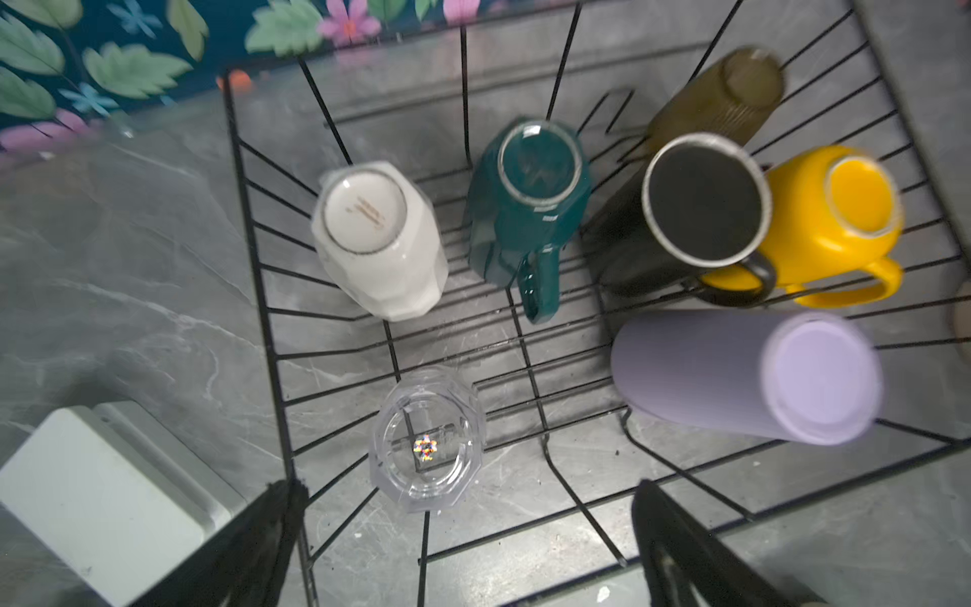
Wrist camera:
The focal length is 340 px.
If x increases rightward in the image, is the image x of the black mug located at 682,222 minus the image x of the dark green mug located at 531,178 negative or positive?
Positive.

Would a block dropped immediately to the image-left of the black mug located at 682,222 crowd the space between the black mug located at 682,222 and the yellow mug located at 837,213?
No.

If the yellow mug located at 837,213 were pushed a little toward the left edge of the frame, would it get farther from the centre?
No.

